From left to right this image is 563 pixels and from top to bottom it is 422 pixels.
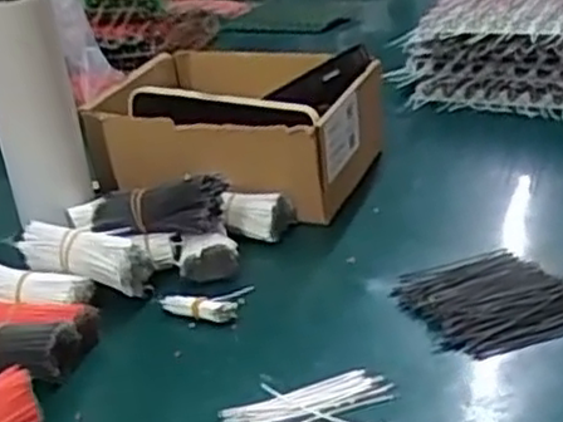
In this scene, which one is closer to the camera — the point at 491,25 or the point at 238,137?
the point at 238,137

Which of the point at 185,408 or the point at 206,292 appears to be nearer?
the point at 185,408

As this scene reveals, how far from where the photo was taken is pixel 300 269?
622 millimetres

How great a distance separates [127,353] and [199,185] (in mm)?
130

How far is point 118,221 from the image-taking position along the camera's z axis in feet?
2.043

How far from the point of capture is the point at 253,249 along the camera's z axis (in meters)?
0.642

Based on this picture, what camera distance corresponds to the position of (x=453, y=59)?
0.890 metres

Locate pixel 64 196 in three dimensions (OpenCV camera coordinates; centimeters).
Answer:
(-19.5, -1.3, 77.3)

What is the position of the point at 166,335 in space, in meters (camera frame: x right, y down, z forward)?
(-0.074, 0.081, 0.555)

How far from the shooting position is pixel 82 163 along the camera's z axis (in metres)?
0.753

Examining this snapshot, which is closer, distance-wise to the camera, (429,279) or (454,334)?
(454,334)

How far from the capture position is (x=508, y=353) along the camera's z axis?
1.645 ft

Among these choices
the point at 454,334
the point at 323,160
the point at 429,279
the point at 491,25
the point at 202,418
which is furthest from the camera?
the point at 491,25

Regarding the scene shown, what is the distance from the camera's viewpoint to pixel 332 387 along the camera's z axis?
0.485m

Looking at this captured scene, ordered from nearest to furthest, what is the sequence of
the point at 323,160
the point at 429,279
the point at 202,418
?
the point at 202,418 < the point at 429,279 < the point at 323,160

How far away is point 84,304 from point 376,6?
1.044m

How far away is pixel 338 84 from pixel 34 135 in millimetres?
261

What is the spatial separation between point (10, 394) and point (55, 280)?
127mm

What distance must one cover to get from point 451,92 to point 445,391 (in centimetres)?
47.5

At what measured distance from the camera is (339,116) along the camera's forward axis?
675mm

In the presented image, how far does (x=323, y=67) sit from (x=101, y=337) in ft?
1.081

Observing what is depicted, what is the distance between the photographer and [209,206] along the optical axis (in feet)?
1.992

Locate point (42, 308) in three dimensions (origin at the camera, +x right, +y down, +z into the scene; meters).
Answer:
(-0.153, 0.062, 0.547)
